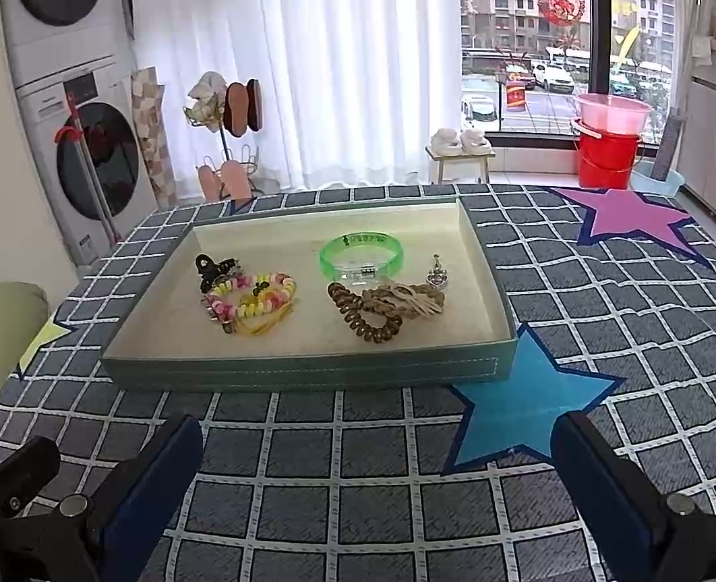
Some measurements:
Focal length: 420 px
Does the spot at pixel <457, 460> appear deeper in the image than the red bucket at <606, 155>? Write 1 for yes and 0 for no.
0
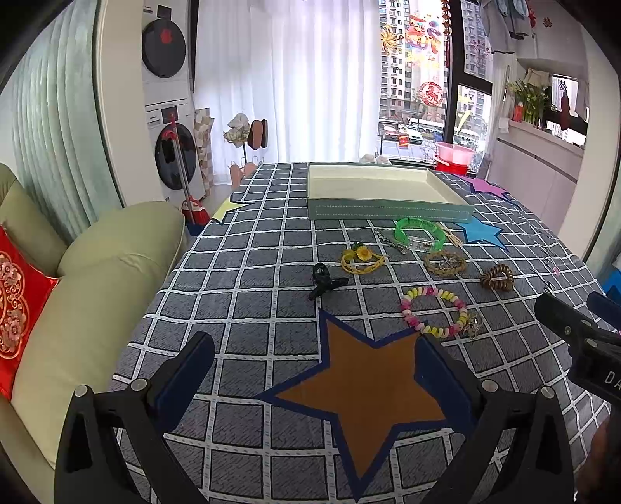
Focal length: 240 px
Does the empty green tray at <387, 211> appear deeper in the image than the spot at pixel <243, 284>? Write 1 for yes and 0 for no.
1
